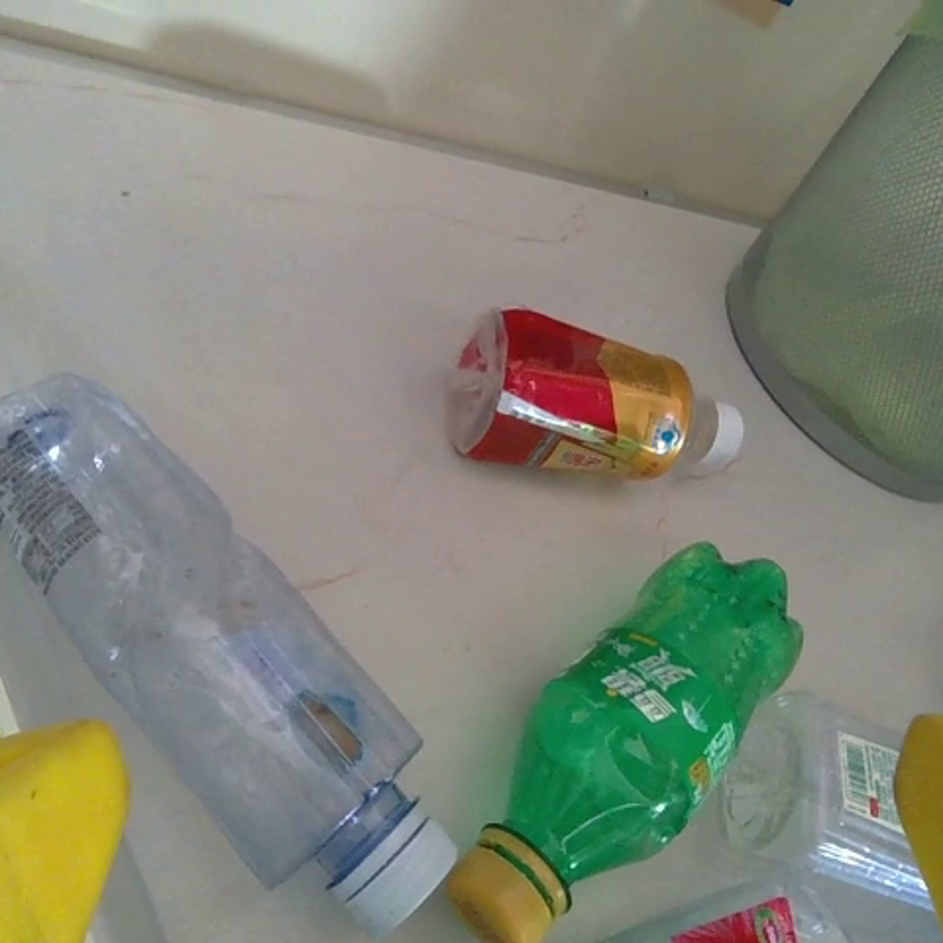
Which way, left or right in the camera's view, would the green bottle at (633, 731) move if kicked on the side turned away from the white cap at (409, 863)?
Left.
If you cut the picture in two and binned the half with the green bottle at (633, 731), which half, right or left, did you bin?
Right.
